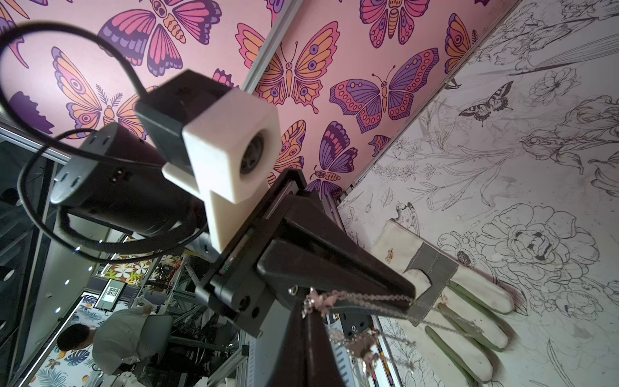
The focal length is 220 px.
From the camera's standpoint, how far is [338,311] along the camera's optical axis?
0.457 ft

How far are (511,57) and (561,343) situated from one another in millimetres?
454

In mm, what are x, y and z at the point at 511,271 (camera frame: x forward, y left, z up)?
(294, -280, -103)

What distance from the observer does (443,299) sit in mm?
338

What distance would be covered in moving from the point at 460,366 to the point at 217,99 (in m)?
0.40

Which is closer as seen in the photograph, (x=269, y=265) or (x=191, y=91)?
(x=191, y=91)

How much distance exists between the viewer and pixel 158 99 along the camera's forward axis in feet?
0.26

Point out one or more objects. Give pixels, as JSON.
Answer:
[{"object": "necklace", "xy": [368, 299]}]

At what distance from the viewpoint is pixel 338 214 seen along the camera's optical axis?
2.171 ft

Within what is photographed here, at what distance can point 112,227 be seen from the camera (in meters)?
0.15

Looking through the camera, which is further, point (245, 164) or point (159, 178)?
point (159, 178)

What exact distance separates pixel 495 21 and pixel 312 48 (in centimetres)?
44.4

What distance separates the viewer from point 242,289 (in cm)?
11.3

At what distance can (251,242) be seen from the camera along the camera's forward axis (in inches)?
4.97

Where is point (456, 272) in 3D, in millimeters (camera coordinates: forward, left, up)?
(340, -239, -120)

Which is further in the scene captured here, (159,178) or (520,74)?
(520,74)

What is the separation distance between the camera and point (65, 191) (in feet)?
0.40

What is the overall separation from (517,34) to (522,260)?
16.60 inches
